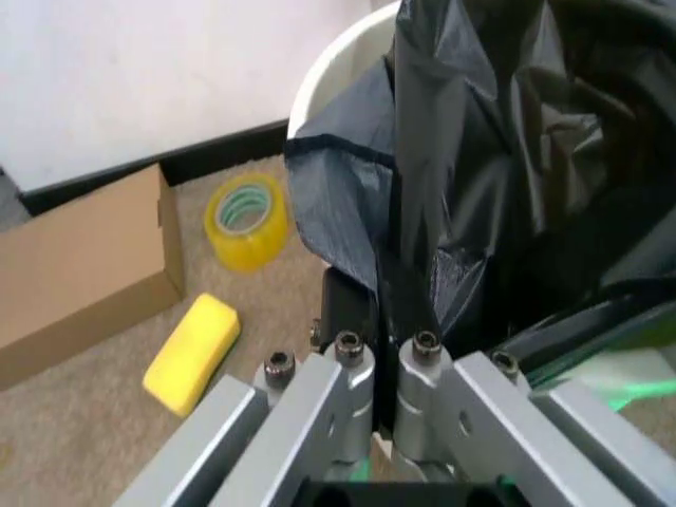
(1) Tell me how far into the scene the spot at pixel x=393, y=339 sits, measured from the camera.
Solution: About 10 cm.
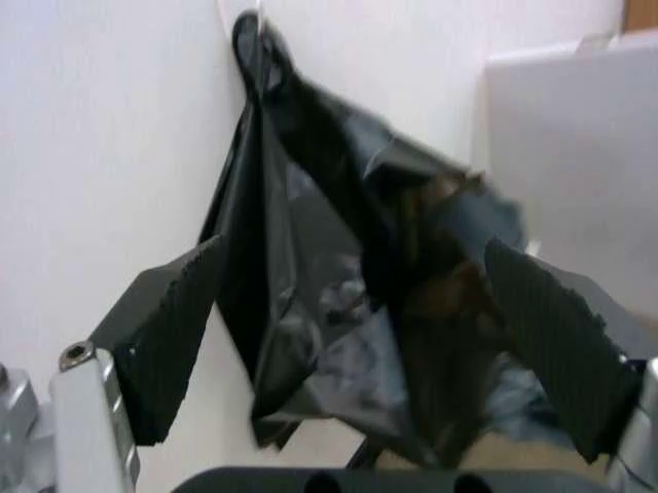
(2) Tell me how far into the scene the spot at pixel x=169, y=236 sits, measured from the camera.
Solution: About 34 cm.
